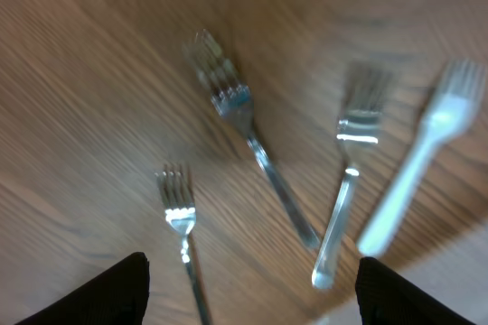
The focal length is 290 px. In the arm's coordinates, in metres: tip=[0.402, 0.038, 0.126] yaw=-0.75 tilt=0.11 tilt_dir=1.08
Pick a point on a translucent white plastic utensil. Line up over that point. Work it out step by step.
Translucent white plastic utensil: at (454, 105)
Where the gripper would land: (258, 147)
Gap right in the image ~ 0.129 m
Gap up in the image ~ 0.035 m
Image right, in the arm's axes = (cos(yaw), sin(yaw)) = (cos(-0.75), sin(-0.75)) = (0.732, -0.682)
Image up, in the arm's axes = (-sin(yaw), cos(yaw)) = (0.682, 0.732)
Move = gap right * image right + gap up * image up = 0.129 * (0.732, -0.682) + 0.035 * (0.682, 0.732) = (0.118, -0.062) m
New position = tip + move = (0.402, 0.038) + (0.118, -0.062) = (0.520, -0.024) m
Length of the move = sqrt(0.118**2 + (-0.062)**2) = 0.133 m
Already lined up (within 0.02 m)? 0.133 >= 0.02, so no
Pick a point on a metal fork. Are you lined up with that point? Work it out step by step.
Metal fork: at (214, 68)
Where the gripper would land: (258, 147)
Gap right in the image ~ -0.031 m
Gap up in the image ~ 0.056 m
Image right, in the arm's axes = (cos(yaw), sin(yaw)) = (cos(-0.75), sin(-0.75)) = (0.732, -0.682)
Image up, in the arm's axes = (-sin(yaw), cos(yaw)) = (0.682, 0.732)
Move = gap right * image right + gap up * image up = -0.031 * (0.732, -0.682) + 0.056 * (0.682, 0.732) = (0.016, 0.062) m
New position = tip + move = (0.402, 0.038) + (0.016, 0.062) = (0.418, 0.100) m
Length of the move = sqrt(0.016**2 + 0.062**2) = 0.064 m
Lined up (within 0.02 m)? 0.064 >= 0.02, so no
